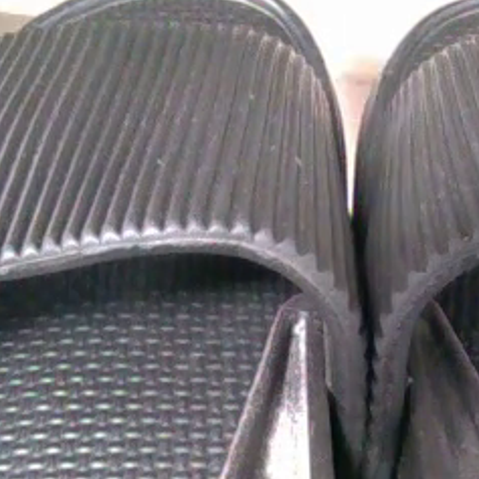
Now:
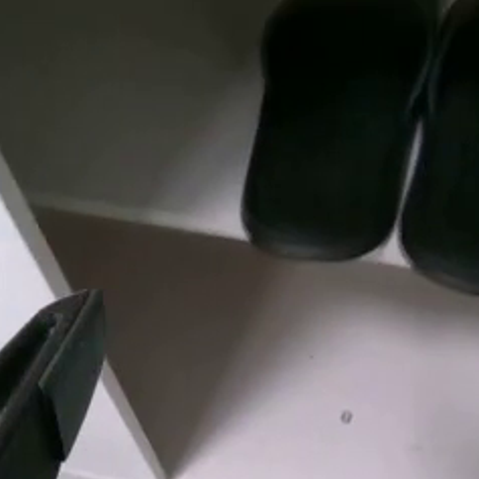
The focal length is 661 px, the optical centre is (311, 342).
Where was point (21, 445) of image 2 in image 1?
on the gripper
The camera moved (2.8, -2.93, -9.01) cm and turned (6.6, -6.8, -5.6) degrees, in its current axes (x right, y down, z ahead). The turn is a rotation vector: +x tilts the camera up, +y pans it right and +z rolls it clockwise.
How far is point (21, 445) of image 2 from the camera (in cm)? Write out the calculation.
Same point in image 1: it moves with the camera, so can't triangulate
Estimated depth ~ 9.4 cm
